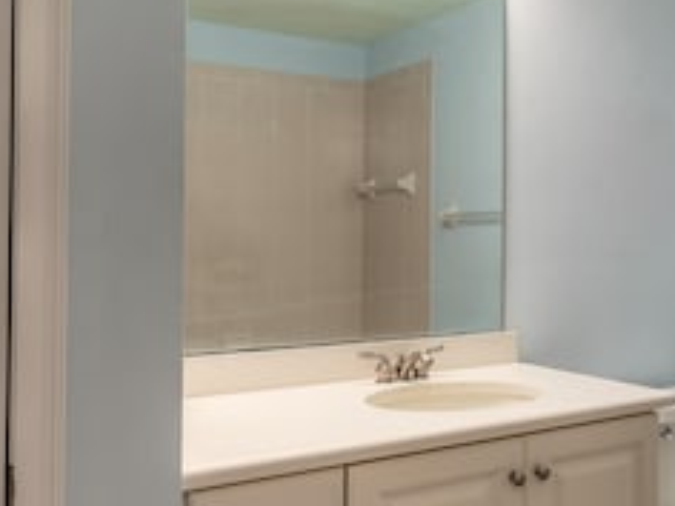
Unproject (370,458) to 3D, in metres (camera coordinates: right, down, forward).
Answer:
(0.07, 0.33, 1.26)

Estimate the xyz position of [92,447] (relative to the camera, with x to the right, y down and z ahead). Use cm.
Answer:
(-29, 25, 108)

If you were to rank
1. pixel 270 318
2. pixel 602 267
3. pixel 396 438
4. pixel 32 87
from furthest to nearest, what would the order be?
pixel 602 267 → pixel 270 318 → pixel 396 438 → pixel 32 87

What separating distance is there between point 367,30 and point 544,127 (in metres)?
0.56

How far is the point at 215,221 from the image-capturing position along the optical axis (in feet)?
5.64

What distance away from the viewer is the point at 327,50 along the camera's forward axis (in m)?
1.83

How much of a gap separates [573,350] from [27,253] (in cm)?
148

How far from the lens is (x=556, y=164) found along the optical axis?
6.72 ft

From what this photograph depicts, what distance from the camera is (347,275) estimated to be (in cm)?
185

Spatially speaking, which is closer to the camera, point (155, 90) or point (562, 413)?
point (155, 90)

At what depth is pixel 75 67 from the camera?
1.06 m

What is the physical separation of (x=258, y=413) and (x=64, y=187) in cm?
64

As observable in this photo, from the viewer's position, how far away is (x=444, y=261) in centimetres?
195

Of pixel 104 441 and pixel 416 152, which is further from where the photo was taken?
pixel 416 152

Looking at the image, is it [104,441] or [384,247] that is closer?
[104,441]

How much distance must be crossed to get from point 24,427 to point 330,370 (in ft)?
2.73

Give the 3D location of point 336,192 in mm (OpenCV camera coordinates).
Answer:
(17, -146, 1854)

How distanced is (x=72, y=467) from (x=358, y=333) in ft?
2.90

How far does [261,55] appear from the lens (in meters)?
1.77

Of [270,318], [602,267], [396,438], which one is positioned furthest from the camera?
[602,267]

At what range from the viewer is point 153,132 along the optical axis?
3.61ft

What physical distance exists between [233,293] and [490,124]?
790 millimetres

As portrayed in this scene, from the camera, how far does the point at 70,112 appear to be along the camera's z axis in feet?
3.47
